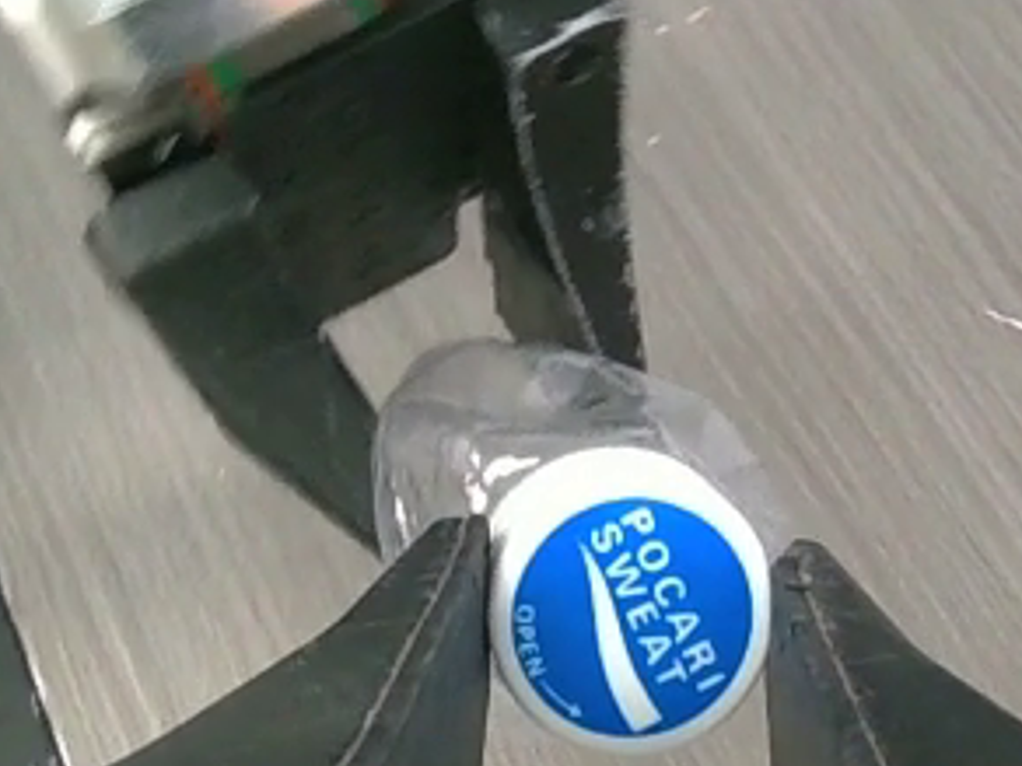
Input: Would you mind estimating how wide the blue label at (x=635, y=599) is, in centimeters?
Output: ~2.4 centimeters.
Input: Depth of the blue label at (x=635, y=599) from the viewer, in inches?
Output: ~5.4 inches.
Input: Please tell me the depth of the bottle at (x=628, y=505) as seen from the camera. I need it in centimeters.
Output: ~13.8 centimeters.
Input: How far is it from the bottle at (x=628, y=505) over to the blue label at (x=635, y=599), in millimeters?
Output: ~9 millimeters.
